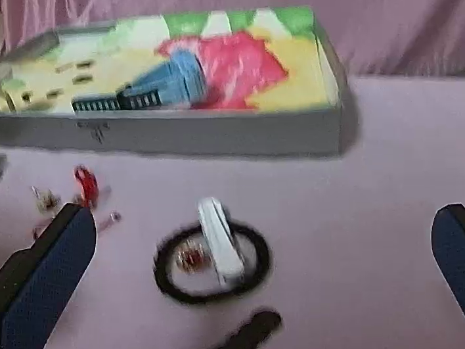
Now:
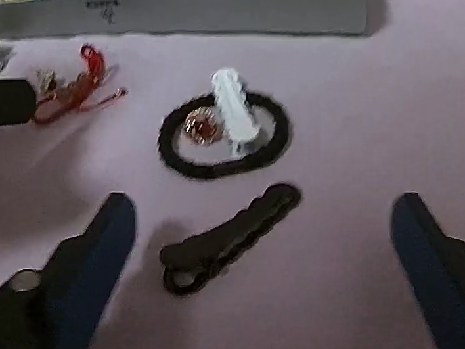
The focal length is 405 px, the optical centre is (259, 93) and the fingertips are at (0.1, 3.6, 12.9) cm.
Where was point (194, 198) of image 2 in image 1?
[188, 324]
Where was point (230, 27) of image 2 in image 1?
[212, 151]
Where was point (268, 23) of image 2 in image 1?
[248, 147]
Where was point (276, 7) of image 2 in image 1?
[255, 134]
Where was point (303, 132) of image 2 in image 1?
[282, 260]
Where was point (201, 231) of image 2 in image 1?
out of view
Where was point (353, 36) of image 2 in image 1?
[327, 156]
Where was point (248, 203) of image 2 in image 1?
[237, 329]
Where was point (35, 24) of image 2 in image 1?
[28, 136]
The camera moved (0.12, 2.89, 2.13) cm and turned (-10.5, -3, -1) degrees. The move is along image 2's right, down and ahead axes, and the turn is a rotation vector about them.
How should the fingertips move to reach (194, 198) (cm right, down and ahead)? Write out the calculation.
Same point in image 1: (188, 324)
Lens distortion: too large to triangulate
Estimated depth: about 14.1 cm
Right of the camera: about -2.4 cm
Down from the camera: about 3.8 cm
Offset = (right, down, depth) - fingertips = (-2.4, 3.8, 14.1) - (0.1, 3.6, 12.9) = (-2.5, 0.2, 1.2) cm
Between the fingers? maybe
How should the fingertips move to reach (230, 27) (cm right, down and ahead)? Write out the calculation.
Same point in image 1: (212, 151)
Lens distortion: small
Corrected for the turn = (212, 151) rotated by (10.5, 3, 1) degrees = (233, 76)
Disparity in y = 76 - 27 = 49 px
Pixels from centre = 76 - 93 = -17 px
Depth = (focal length * move down - pixels from centre * move ahead) / disparity = (405 * 2.89 - (-17) * 2.13) / 49 = (1170.45 - (-36.21)) / 49 = 1206.66 / 49 = 24.6 cm
Right of the camera = (x - centre x) * depth / focal length = (230 - 259) * 24.6 / 405 = -1.8 cm
Down from the camera = (y - centre y) * depth / focal length = (27 - 93) * 24.6 / 405 = -4.0 cm
Offset = (right, down, depth) - fingertips = (-1.8, -4.0, 24.6) - (0.1, 3.6, 12.9) = (-1.9, -7.6, 11.7) cm
Between the fingers? no
